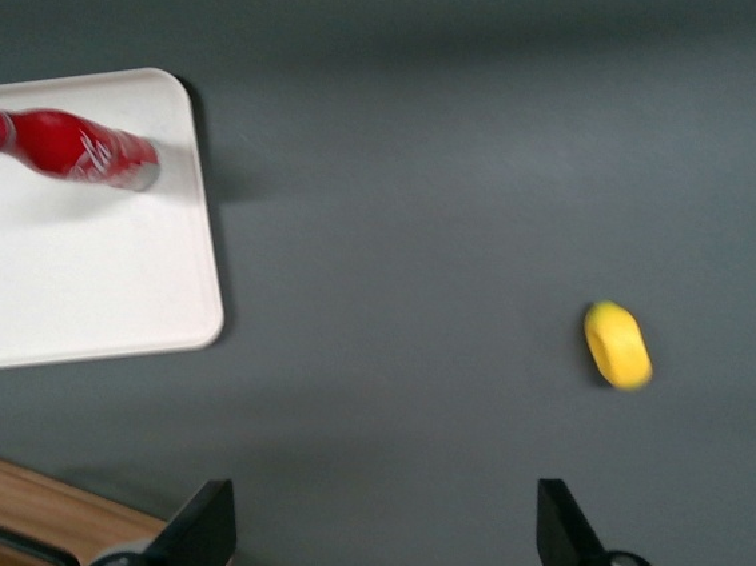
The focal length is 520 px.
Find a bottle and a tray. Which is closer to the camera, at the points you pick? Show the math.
Bottle: at (71, 146), depth ≈ 35.2 cm
Tray: at (99, 272), depth ≈ 50.8 cm
Depths: 35.2 < 50.8
Closer to the camera: bottle
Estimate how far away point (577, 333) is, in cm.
52.1
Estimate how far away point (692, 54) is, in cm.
48.9
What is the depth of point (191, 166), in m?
0.496
